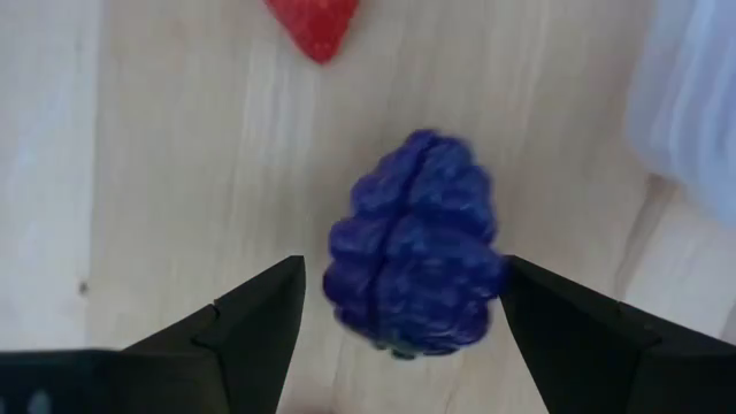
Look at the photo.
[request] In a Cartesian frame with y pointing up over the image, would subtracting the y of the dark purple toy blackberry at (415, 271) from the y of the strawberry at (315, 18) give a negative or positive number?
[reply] positive
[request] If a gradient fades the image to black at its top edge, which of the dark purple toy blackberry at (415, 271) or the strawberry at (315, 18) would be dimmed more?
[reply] the strawberry
